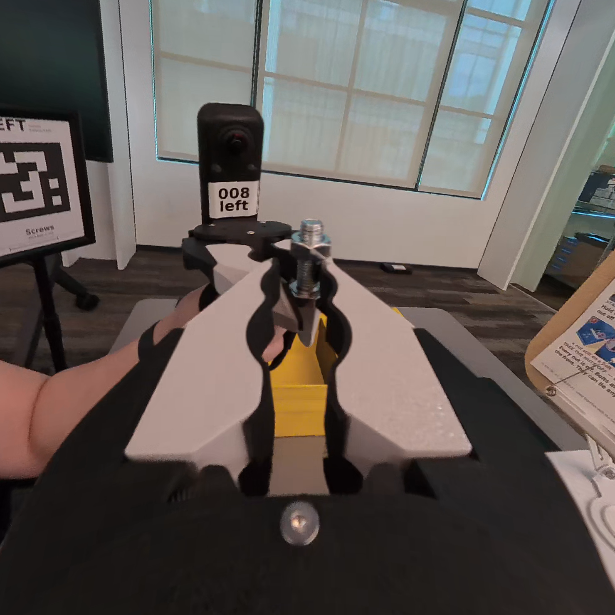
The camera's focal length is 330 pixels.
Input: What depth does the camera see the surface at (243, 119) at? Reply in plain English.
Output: Looks like 21.9 centimetres.
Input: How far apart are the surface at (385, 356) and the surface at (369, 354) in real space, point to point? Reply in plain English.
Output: Close to 0.4 centimetres.
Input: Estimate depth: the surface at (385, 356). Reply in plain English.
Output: 8.6 centimetres.
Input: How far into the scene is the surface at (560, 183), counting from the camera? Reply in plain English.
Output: Depth: 294.6 centimetres.
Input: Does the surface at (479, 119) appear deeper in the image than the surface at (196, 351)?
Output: yes
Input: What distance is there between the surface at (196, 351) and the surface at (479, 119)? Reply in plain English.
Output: Roughly 363.0 centimetres.
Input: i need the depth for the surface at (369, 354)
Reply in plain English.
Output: About 8.7 centimetres from the camera.
